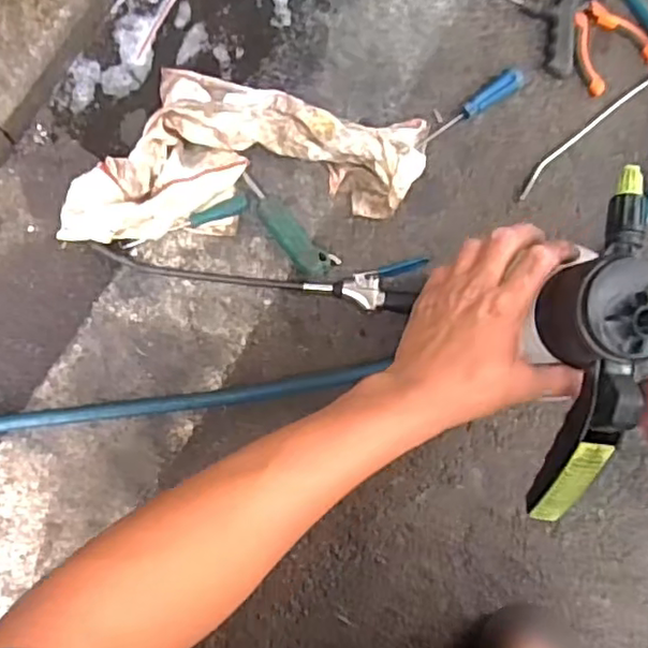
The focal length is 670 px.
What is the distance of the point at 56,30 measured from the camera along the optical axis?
2.196 feet

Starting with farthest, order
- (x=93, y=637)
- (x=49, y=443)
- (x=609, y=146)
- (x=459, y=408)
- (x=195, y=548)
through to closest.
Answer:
(x=609, y=146) → (x=49, y=443) → (x=459, y=408) → (x=195, y=548) → (x=93, y=637)

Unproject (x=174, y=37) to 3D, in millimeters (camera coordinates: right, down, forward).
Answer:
(-160, -304, 723)

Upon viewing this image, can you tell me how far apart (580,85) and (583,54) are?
3.5 centimetres

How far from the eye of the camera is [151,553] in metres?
0.318

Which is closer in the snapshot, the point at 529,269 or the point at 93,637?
the point at 93,637

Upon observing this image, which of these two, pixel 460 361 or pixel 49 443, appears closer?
pixel 460 361

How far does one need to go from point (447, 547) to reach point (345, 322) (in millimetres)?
245

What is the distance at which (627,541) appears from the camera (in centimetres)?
65.6

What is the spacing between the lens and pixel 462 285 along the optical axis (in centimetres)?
45.5

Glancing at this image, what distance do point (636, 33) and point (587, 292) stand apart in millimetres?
485

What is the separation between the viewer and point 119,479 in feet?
2.089

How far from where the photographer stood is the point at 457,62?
29.25 inches

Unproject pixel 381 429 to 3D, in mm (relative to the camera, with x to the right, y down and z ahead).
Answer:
(35, 66, 406)

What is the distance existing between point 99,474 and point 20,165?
329mm

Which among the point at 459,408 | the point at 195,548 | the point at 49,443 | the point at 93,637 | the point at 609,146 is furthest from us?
the point at 609,146

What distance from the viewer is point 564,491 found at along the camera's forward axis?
0.443 meters

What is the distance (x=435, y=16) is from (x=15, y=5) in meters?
0.434

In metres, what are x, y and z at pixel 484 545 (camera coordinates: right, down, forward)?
(0.158, 0.221, 0.651)

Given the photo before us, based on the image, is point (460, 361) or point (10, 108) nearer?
point (460, 361)

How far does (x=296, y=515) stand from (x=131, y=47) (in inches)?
21.96

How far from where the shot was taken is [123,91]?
70.9 cm

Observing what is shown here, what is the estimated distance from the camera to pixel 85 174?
67.8 centimetres
